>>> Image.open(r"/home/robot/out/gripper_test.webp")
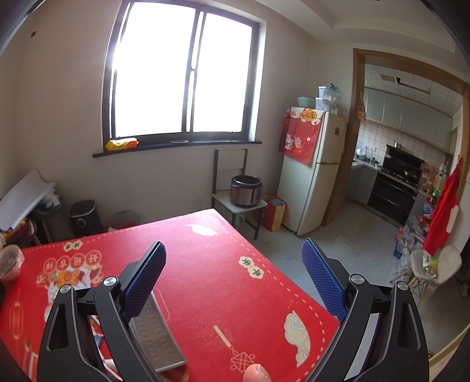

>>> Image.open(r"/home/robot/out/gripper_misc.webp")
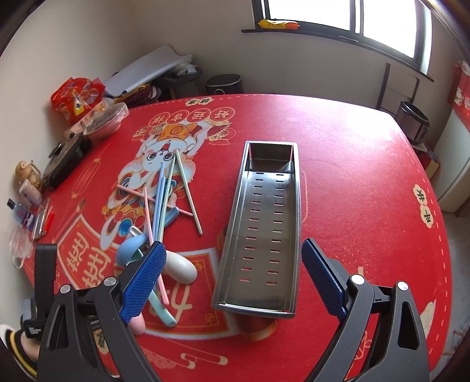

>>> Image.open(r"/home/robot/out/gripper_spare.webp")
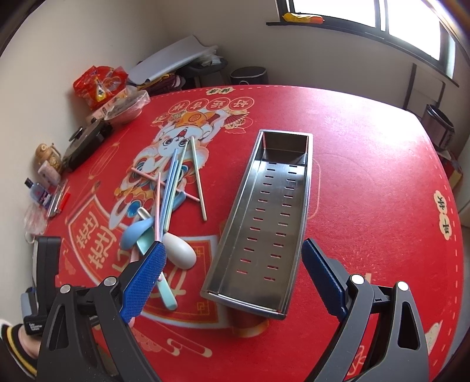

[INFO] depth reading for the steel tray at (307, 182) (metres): 0.2
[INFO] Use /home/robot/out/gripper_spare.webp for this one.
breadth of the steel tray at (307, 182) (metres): 0.1
